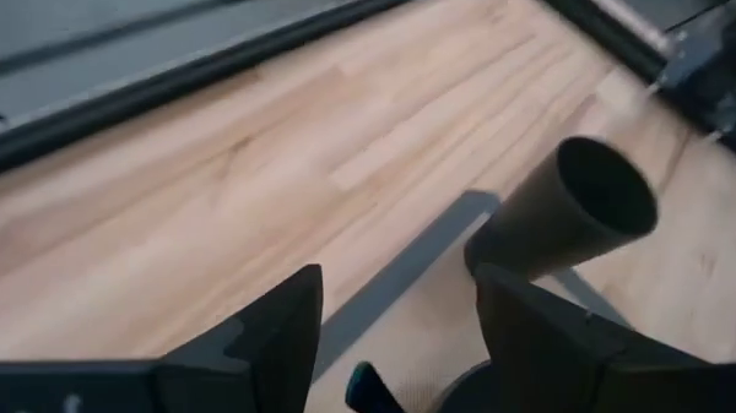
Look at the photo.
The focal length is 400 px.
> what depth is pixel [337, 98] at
39.7 cm.
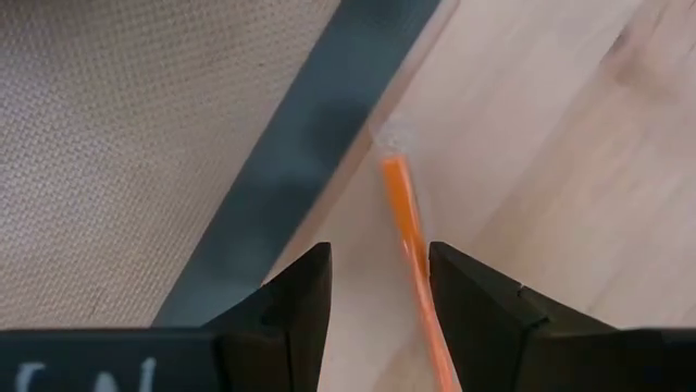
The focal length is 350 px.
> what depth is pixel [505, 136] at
11.5 cm.
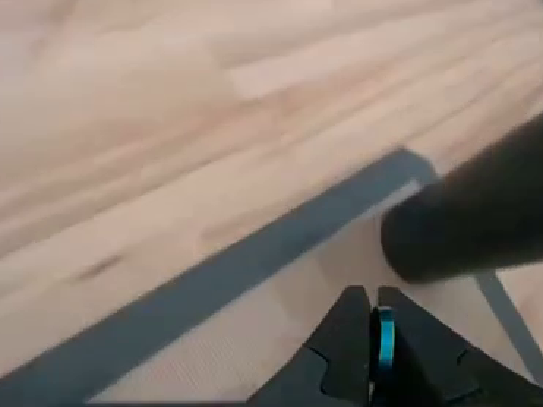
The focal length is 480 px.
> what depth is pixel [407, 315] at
8.4 cm.
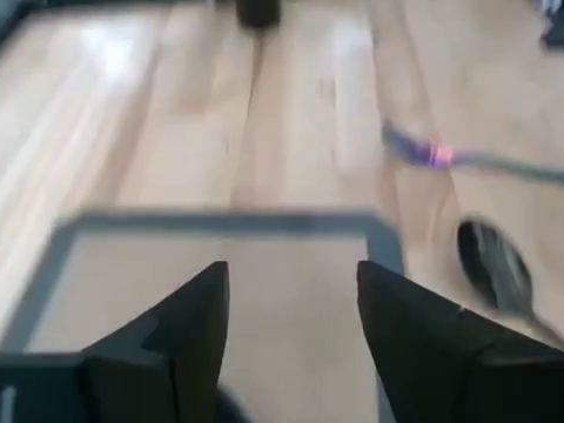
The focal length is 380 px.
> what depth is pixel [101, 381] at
3.7 cm.
